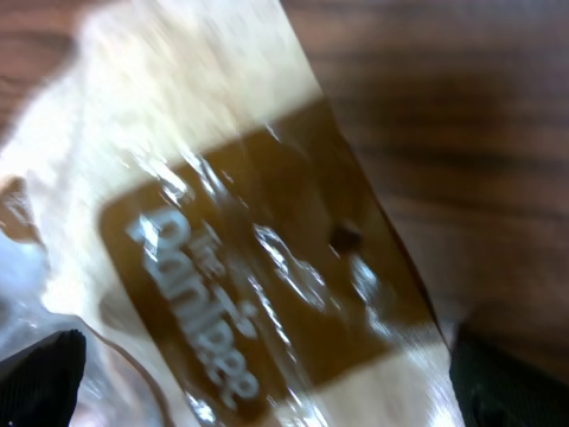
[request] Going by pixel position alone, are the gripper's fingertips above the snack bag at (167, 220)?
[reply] nope
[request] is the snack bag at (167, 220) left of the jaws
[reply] yep
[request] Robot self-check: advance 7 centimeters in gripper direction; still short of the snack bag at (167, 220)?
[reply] nope
